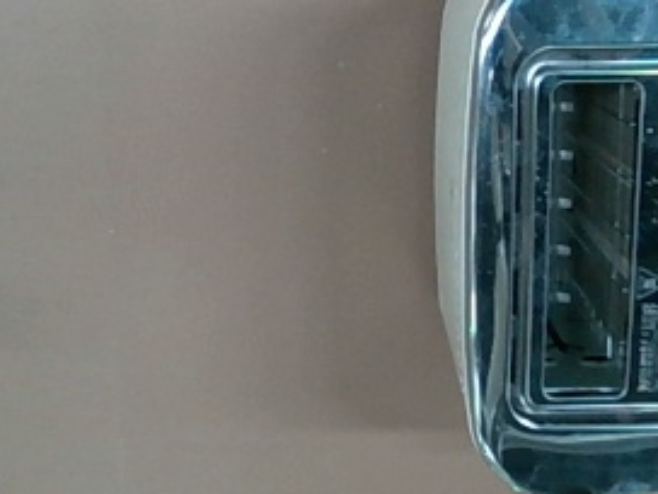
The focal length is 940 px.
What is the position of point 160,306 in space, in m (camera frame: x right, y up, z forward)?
(-0.106, -0.037, 0.600)

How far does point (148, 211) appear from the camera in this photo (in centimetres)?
58.2

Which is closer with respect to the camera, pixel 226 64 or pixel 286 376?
pixel 226 64

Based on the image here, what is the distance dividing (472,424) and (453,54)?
178 mm

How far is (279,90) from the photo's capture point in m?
0.557

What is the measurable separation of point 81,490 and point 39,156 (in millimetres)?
227

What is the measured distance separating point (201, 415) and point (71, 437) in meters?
0.088

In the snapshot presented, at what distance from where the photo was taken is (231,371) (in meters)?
0.611

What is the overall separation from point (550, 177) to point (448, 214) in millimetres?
103

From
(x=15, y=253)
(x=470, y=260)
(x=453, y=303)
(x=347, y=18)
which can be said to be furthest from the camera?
(x=15, y=253)

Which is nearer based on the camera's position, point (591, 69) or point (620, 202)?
point (591, 69)

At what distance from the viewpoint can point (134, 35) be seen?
1.803 ft

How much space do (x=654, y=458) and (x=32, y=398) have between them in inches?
15.39

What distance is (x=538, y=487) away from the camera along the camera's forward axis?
16.87 inches

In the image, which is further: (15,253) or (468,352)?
(15,253)

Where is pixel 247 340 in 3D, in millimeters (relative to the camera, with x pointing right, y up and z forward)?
(-51, -58, 605)

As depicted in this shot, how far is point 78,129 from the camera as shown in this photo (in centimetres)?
56.7

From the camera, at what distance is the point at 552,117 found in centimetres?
38.0

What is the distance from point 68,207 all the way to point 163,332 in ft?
0.326

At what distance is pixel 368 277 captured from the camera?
0.591m

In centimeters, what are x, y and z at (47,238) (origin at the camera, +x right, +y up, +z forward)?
(-17.6, 0.6, 58.8)

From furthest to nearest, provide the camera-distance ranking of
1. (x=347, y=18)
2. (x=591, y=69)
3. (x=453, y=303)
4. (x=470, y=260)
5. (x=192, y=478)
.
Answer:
(x=192, y=478) → (x=347, y=18) → (x=453, y=303) → (x=470, y=260) → (x=591, y=69)

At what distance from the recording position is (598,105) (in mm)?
411
